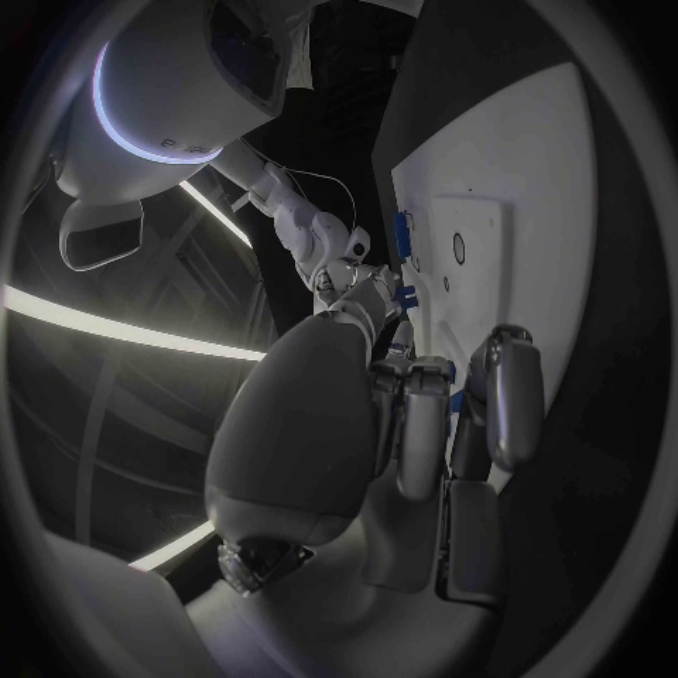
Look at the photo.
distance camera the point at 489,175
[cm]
About 7.6 cm.
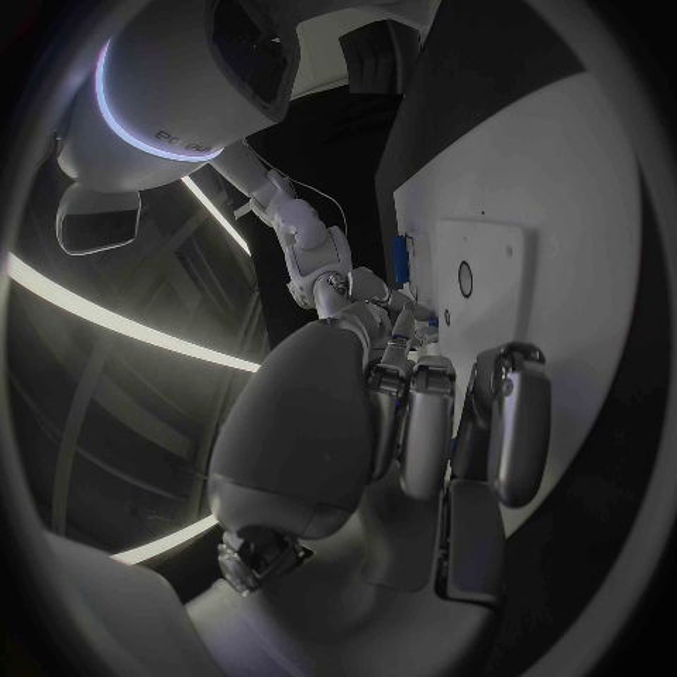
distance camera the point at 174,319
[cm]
About 212.8 cm.
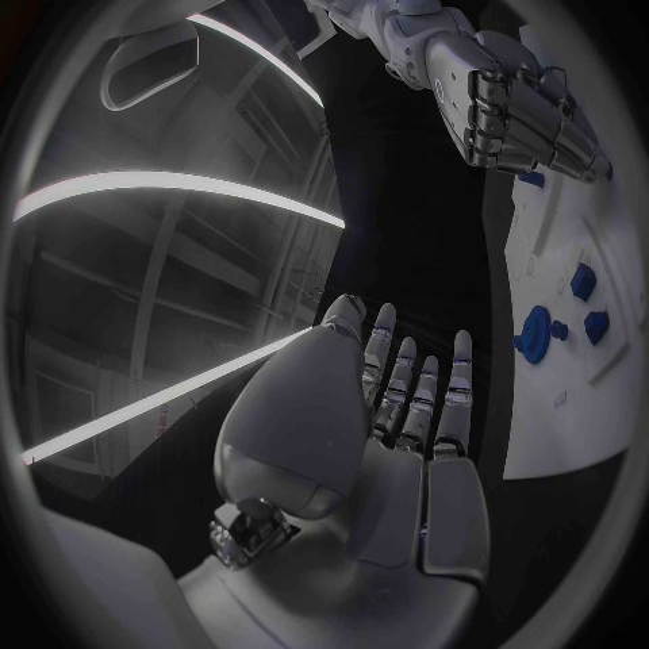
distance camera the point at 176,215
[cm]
About 143.7 cm.
